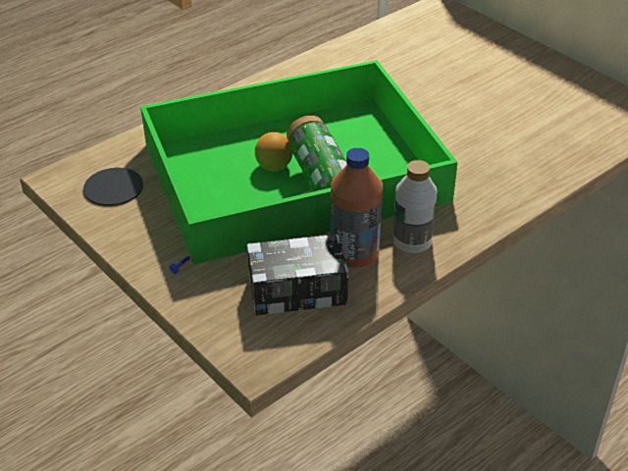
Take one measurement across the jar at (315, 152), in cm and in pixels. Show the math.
True size ≈ 6.2 cm
Edge pixels: (297, 162), (334, 142)
Size in pixels = √((334 - 297)² + (162 - 142)²) = 42 px
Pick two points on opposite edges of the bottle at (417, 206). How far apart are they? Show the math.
True size ≈ 5.3 cm
Edge pixels: (395, 204), (434, 208)
Size in pixels = √((434 - 395)² + (208 - 204)²) = 39 px
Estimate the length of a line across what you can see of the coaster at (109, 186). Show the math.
True size ≈ 9.0 cm
Edge pixels: (83, 186), (142, 186)
Size in pixels = 142 - 83 = 59 px
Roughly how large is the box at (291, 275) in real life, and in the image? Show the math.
True size ≈ 12.7 cm
Edge pixels: (249, 280), (347, 269)
Size in pixels = √((347 - 249)² + (280 - 269)²) = 99 px
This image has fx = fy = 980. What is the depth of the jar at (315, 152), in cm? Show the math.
Depth = focal length × true size / size in pixels = 980 × 6.2 / 42 = 144.7 cm
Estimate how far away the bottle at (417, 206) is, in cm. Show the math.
Depth = focal length × true size / size in pixels = 980 × 5.3 / 39 = 133.2 cm
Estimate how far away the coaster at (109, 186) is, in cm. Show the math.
Depth = focal length × true size / size in pixels = 980 × 9.0 / 59 = 149.5 cm
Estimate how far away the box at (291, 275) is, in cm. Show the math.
Depth = focal length × true size / size in pixels = 980 × 12.7 / 99 = 125.7 cm
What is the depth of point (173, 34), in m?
3.701
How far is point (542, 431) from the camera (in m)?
2.311
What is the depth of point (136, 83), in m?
3.446
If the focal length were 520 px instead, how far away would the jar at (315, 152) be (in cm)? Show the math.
Depth = focal length × true size / size in pixels = 520 × 6.2 / 42 = 76.8 cm
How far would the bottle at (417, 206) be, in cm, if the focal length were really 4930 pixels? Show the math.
Depth = focal length × true size / size in pixels = 4930 × 5.3 / 39 = 670.0 cm
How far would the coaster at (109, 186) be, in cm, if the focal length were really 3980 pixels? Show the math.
Depth = focal length × true size / size in pixels = 3980 × 9.0 / 59 = 607.1 cm
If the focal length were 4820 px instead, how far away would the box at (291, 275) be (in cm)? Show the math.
Depth = focal length × true size / size in pixels = 4820 × 12.7 / 99 = 618.3 cm
